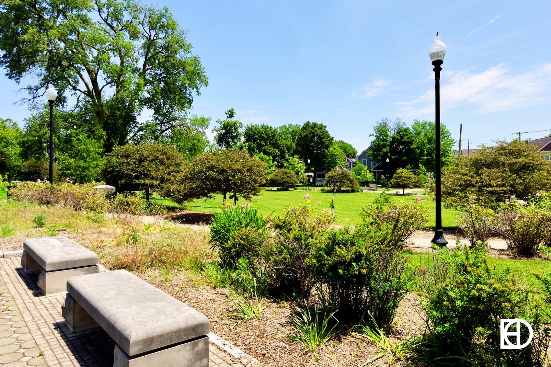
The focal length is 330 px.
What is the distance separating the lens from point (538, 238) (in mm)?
8086

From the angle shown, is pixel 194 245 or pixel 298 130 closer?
pixel 194 245

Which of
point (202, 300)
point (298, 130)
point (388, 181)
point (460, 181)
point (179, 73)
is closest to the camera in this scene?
point (202, 300)

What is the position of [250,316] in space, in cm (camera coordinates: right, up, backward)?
(-31, -166, -413)

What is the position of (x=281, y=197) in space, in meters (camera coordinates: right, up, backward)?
(0.58, -1.35, -30.77)

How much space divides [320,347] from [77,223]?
937 cm

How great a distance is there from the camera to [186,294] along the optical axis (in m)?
5.03

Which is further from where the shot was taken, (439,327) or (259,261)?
(259,261)

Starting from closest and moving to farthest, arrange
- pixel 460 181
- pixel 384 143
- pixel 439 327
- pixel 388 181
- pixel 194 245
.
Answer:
pixel 439 327, pixel 194 245, pixel 460 181, pixel 388 181, pixel 384 143

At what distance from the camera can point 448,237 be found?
11430 millimetres

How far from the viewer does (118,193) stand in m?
14.9

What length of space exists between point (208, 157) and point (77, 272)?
9.82 meters

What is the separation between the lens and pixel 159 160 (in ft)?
56.6

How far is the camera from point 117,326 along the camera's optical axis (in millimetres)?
2904

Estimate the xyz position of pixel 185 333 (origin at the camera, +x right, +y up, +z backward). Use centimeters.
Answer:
(-81, -134, -295)

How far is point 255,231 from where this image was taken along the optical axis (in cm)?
580

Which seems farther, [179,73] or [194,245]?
[179,73]

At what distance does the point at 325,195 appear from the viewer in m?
34.8

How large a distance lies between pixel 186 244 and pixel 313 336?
4.29 m

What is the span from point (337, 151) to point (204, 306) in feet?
193

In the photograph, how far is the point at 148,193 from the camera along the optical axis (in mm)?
17047

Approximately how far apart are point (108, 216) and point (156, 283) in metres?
7.74

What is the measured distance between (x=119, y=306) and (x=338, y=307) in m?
2.38
